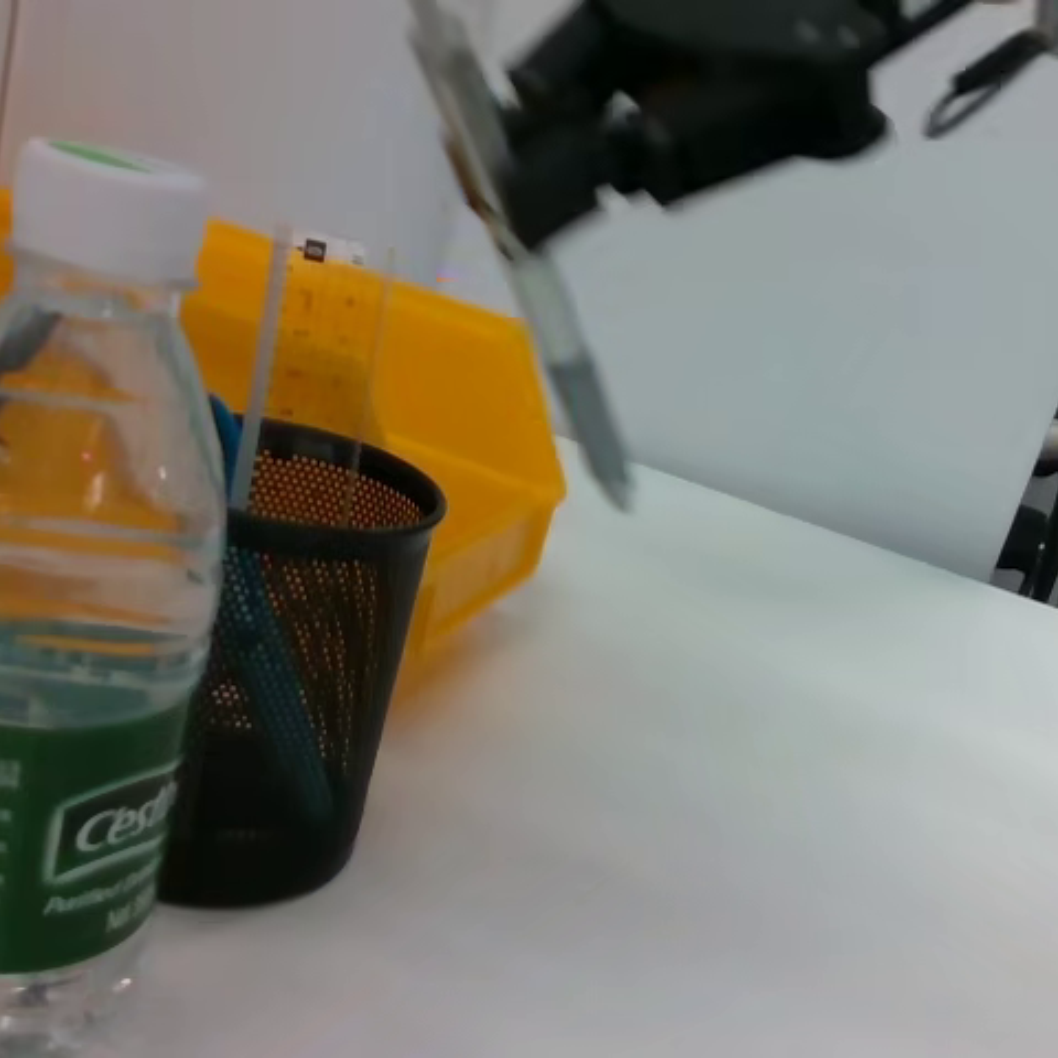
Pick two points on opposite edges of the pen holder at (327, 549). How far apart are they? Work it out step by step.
True size ≈ 12.6 cm
Edges: (230, 907), (356, 443)
Size in pixels = √((356 - 230)² + (907 - 443)²) = 481 px
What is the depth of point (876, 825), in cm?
47.2
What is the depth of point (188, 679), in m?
0.26
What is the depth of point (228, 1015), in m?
0.30
